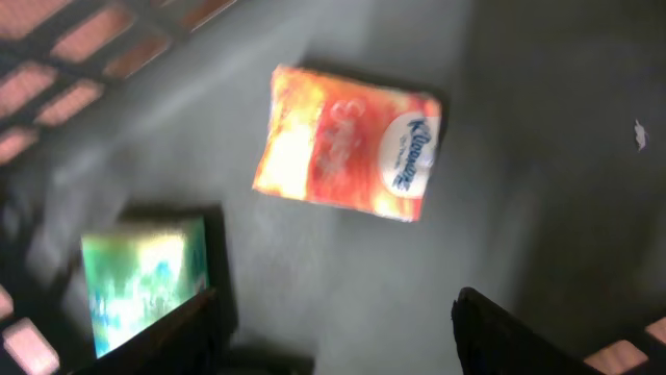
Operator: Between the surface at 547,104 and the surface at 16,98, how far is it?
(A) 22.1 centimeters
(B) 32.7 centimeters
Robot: A
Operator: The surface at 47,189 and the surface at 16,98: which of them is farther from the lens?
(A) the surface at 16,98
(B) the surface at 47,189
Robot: B
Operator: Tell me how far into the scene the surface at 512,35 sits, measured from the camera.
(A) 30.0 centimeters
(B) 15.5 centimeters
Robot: B
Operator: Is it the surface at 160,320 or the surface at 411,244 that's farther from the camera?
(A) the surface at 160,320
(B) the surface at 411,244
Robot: B
